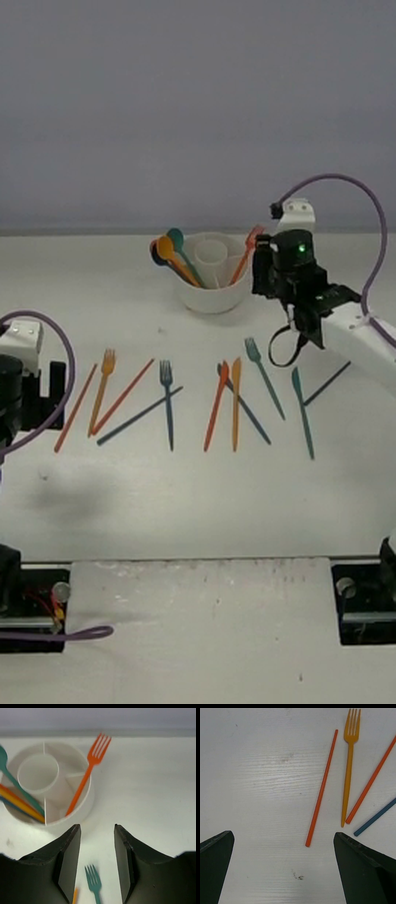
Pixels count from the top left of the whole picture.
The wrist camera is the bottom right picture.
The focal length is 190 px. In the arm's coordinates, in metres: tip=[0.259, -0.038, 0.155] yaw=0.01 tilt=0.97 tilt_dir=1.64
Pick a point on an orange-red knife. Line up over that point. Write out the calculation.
Orange-red knife: pixel (322, 787)
Going straight down, the gripper lands at: (294, 833)
Offset right in the image ≈ 0.042 m
Offset up in the image ≈ 0.070 m
Image right, in the arm's axes = (cos(yaw), sin(yaw)) = (cos(0.01), sin(0.01)) = (1.000, 0.010)
Image up, in the arm's axes = (-sin(yaw), cos(yaw)) = (-0.010, 1.000)
Move = offset right · image right + offset up · image up = 0.042 · (1.000, 0.010) + 0.070 · (-0.010, 1.000) = (0.041, 0.070) m
Goal = tip + move = (0.259, -0.038) + (0.041, 0.070) = (0.300, 0.032) m
Distance to move = √(0.041² + 0.070²) = 0.081 m
Lined up before the move (within 0.02 m)? 0.081 ≥ 0.02, so no
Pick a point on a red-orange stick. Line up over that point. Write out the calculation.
Red-orange stick: pixel (377, 770)
Going straight down, the gripper lands at: (294, 833)
Offset right in the image ≈ 0.125 m
Offset up in the image ≈ 0.096 m
Image right, in the arm's axes = (cos(yaw), sin(yaw)) = (cos(0.01), sin(0.01)) = (1.000, 0.010)
Image up, in the arm's axes = (-sin(yaw), cos(yaw)) = (-0.010, 1.000)
Move = offset right · image right + offset up · image up = 0.125 · (1.000, 0.010) + 0.096 · (-0.010, 1.000) = (0.124, 0.097) m
Goal = tip + move = (0.259, -0.038) + (0.124, 0.097) = (0.383, 0.059) m
Distance to move = √(0.124² + 0.097²) = 0.157 m
Lined up before the move (within 0.02 m)? 0.157 ≥ 0.02, so no
